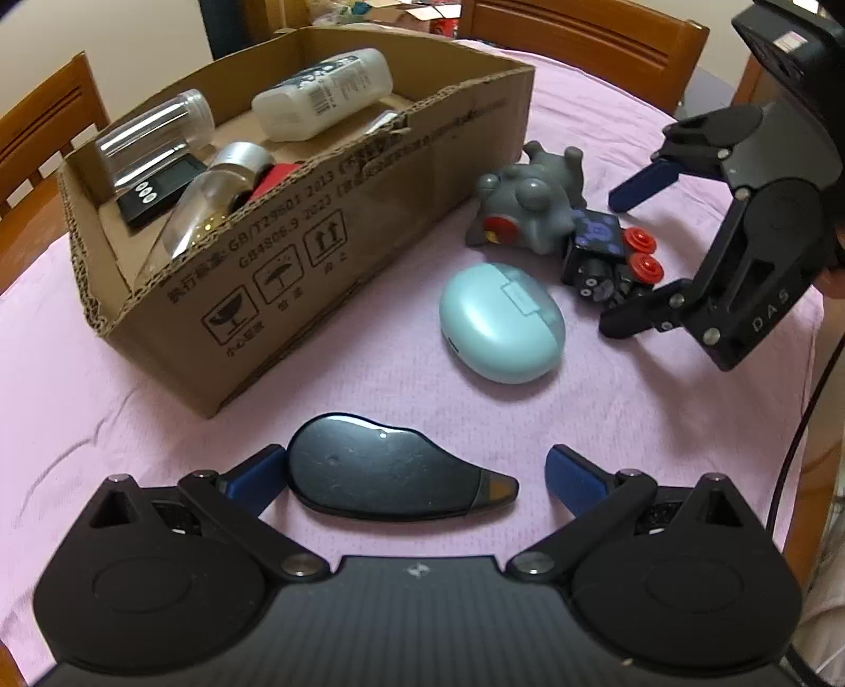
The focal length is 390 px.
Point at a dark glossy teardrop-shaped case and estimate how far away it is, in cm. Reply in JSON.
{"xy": [386, 471], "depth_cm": 12.9}
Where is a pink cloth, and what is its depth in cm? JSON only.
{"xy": [608, 402], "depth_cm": 16.0}
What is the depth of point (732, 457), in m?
0.143
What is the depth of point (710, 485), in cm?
7.4
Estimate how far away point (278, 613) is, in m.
0.048
